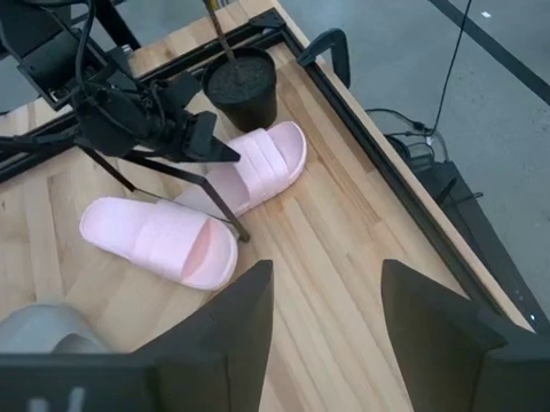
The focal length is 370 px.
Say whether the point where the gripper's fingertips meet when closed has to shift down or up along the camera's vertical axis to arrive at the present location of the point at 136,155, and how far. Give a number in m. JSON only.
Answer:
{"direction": "up", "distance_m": 0.080}

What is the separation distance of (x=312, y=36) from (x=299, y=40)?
1.402 metres

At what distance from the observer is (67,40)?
41.1 centimetres

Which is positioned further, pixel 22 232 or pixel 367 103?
pixel 367 103

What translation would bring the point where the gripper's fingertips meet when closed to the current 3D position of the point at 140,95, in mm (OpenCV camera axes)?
(-164, -140, 308)

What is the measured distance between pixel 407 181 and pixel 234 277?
0.955 feet

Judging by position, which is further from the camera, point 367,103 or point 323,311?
point 367,103

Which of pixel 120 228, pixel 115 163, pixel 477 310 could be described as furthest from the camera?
pixel 115 163

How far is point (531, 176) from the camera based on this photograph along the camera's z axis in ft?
4.476

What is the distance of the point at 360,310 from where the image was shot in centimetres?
48.5

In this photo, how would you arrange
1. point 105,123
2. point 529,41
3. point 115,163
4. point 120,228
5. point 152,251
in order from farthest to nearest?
point 529,41 → point 115,163 → point 120,228 → point 152,251 → point 105,123

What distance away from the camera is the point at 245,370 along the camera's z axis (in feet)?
0.229

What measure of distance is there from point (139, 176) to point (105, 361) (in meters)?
0.684

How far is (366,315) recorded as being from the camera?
48.0 cm

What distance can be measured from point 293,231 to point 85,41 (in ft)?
1.143

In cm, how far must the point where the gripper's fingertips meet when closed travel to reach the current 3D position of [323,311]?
41.0

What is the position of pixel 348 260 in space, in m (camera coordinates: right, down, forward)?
(0.105, 0.077, 0.519)

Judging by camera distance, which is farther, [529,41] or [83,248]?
[529,41]

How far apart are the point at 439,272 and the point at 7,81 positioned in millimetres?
2776

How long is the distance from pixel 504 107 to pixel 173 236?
159.2cm

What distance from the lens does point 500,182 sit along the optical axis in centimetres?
138.4

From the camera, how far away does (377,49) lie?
183.5cm

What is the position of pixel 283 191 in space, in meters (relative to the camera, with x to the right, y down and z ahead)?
(0.015, -0.023, 0.594)

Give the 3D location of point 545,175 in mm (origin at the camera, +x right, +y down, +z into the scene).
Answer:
(1040, -117, 1350)

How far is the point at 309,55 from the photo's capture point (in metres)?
0.673

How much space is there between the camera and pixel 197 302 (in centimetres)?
52.0

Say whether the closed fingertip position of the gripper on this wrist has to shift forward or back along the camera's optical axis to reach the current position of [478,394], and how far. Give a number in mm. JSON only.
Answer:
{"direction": "back", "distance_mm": 49}
